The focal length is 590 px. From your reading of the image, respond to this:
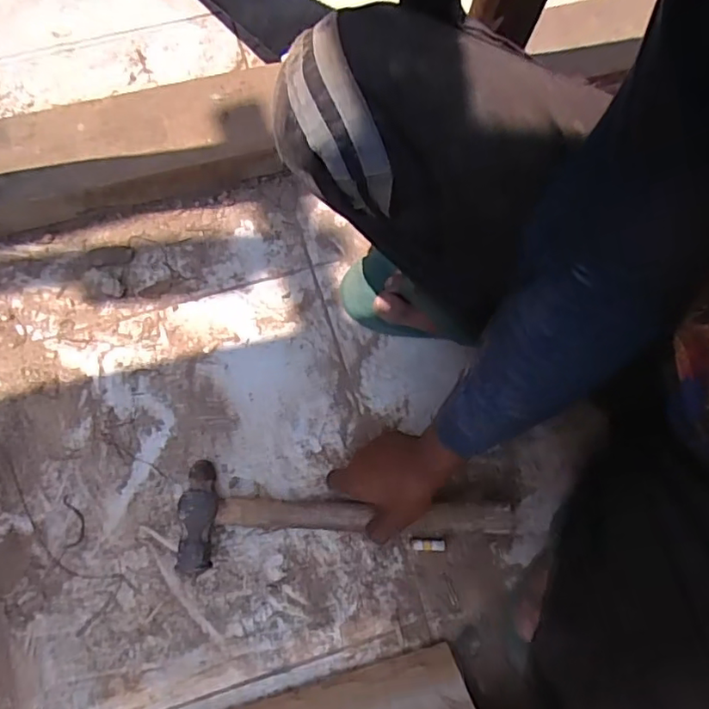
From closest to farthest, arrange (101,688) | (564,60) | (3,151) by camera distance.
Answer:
(101,688) → (3,151) → (564,60)

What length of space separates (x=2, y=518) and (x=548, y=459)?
58.3cm

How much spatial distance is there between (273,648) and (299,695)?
0.157 ft

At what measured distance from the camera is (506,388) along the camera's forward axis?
444mm

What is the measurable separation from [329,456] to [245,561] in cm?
13.6

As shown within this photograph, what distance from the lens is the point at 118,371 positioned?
64.9cm

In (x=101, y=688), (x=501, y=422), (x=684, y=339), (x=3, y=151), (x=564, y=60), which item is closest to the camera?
(x=684, y=339)

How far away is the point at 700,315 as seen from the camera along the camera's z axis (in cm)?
32.1

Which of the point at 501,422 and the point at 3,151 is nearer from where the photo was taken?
the point at 501,422

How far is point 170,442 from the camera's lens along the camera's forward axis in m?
0.631

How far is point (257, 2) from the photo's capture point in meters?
0.757

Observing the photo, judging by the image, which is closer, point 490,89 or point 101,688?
point 490,89

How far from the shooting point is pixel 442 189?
0.361 m

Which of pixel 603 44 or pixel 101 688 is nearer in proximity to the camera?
pixel 101 688

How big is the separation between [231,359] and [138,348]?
0.346 ft

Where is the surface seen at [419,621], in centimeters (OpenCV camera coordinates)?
(6.4, 26.7, 60.9)

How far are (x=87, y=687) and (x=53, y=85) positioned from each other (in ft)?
2.313

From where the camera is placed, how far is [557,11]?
2.378ft

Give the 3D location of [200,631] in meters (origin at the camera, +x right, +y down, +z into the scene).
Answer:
(-0.154, 0.272, 0.589)

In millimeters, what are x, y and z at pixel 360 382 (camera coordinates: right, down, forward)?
(5, 30, 665)

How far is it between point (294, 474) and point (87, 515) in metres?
0.219

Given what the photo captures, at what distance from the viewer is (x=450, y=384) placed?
2.199 ft

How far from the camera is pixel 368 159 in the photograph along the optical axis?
1.139ft
